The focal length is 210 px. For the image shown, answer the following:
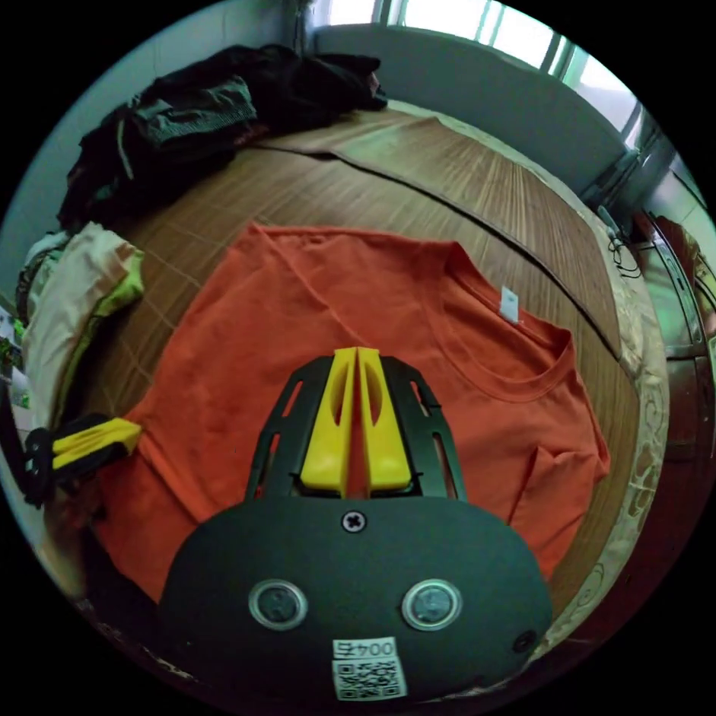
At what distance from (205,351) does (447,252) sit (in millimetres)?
256

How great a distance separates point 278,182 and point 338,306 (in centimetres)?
24.5

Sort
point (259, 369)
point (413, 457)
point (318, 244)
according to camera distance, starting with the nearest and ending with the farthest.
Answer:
point (413, 457) → point (259, 369) → point (318, 244)

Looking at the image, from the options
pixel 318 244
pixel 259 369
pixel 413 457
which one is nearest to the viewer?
pixel 413 457

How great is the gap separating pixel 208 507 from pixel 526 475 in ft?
1.015

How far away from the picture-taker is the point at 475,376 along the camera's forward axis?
0.601 feet

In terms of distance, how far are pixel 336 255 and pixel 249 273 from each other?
90 mm

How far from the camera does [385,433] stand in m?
0.074

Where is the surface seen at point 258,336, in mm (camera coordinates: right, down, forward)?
(-87, -19, 174)

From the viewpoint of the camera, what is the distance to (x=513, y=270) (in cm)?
23.0

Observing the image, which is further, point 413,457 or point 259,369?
point 259,369

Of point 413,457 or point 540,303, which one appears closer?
point 413,457

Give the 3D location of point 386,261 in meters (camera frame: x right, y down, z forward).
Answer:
(0.029, -0.101, 0.208)

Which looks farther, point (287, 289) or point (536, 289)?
point (536, 289)

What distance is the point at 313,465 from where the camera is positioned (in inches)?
2.51

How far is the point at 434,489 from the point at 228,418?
0.165 m

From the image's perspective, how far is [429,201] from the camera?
25.0cm

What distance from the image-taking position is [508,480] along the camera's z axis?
0.158 m

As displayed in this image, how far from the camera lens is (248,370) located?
0.166 meters

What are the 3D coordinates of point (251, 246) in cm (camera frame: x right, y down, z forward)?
(-11.2, -11.7, 18.8)

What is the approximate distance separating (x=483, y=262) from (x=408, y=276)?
4.59 inches

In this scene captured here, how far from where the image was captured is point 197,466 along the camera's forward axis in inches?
5.44

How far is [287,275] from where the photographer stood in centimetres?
19.1
